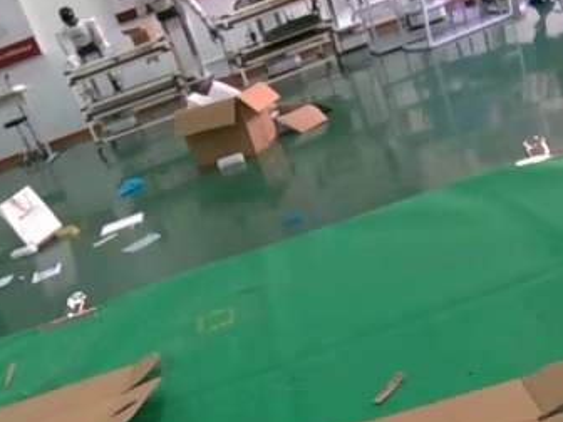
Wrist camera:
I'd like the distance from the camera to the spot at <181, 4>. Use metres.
7.17 m.
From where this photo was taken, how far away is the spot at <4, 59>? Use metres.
7.19 m.
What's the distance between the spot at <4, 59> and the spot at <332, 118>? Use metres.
4.03 m.
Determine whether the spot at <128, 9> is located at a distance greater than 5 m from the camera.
Yes.
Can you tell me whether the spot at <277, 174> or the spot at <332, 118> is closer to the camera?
The spot at <277, 174>.
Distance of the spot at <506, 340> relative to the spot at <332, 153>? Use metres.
3.78 m.
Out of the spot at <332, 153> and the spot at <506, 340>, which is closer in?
The spot at <506, 340>.
